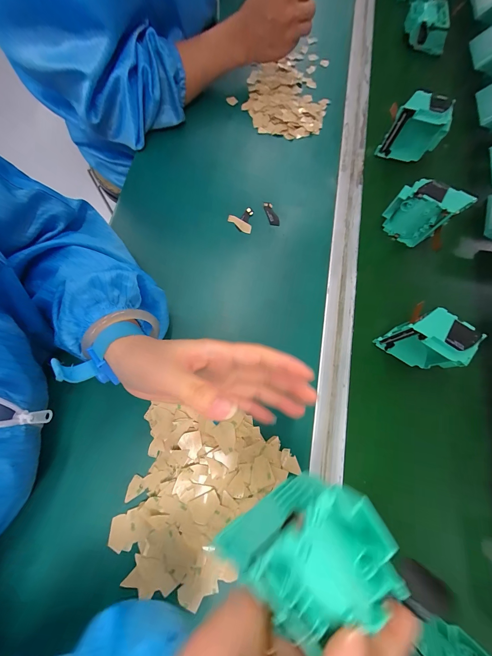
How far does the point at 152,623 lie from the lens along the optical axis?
17.5cm

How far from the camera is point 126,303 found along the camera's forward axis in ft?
0.81

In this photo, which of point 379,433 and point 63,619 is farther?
point 379,433

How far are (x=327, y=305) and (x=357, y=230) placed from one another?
0.14 m

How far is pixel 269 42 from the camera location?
41.9 cm

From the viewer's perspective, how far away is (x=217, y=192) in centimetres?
43.0

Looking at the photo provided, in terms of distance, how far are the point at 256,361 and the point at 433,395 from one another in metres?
0.31

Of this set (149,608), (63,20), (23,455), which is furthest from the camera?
(63,20)

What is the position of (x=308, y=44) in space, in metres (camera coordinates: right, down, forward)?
(0.111, -0.502, 0.473)

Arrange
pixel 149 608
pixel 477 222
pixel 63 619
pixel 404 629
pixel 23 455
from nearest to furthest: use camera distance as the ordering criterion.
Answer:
pixel 404 629, pixel 149 608, pixel 23 455, pixel 63 619, pixel 477 222

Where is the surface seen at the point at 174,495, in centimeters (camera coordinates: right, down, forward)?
(-7.1, 16.6, 26.5)

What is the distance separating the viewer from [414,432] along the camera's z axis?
1.232ft

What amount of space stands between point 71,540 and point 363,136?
62.9 centimetres

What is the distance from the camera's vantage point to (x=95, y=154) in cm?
51.7

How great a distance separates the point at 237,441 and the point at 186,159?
0.43m

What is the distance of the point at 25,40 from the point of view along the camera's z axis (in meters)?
0.30

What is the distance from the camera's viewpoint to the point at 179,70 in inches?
14.76

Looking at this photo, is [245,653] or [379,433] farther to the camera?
[379,433]

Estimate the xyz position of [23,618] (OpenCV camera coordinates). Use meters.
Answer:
(-0.194, 0.253, 0.233)

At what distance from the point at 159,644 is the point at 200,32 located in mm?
684

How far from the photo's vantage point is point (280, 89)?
0.44m

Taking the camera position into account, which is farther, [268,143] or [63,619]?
[268,143]

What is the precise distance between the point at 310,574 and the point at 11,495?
0.22 metres
